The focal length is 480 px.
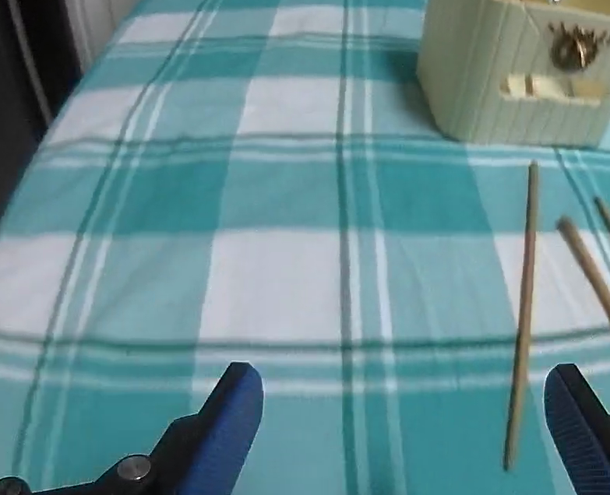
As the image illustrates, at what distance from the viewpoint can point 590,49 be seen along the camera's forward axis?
0.274 metres

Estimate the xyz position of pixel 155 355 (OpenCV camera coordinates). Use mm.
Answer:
(-83, 57, 249)

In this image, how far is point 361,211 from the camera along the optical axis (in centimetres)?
31.0

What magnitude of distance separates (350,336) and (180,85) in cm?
28.6

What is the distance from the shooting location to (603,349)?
0.770 ft

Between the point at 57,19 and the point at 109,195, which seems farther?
the point at 57,19

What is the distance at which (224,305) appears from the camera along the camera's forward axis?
0.267 m

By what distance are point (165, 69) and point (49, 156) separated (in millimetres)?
143

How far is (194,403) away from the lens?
23.1 centimetres

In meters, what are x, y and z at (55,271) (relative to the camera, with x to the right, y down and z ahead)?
(-0.165, 0.015, 0.285)

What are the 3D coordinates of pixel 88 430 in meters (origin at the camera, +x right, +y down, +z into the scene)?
(-0.117, 0.093, 0.220)

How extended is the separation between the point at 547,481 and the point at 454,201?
192mm

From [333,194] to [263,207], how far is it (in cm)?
4.7

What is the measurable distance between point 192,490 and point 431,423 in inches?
6.67

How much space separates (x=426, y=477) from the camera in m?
0.202

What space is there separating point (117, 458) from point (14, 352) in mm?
99

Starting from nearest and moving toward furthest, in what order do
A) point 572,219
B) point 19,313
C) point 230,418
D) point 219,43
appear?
point 230,418, point 19,313, point 572,219, point 219,43

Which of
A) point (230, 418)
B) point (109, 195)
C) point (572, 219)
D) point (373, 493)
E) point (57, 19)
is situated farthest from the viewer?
point (57, 19)

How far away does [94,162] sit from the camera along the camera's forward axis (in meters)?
0.349

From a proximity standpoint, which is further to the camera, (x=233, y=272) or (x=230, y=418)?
(x=233, y=272)

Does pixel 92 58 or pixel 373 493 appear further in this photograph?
pixel 92 58

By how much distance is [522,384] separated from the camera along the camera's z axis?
0.224 metres

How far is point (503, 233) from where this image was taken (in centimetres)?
29.5
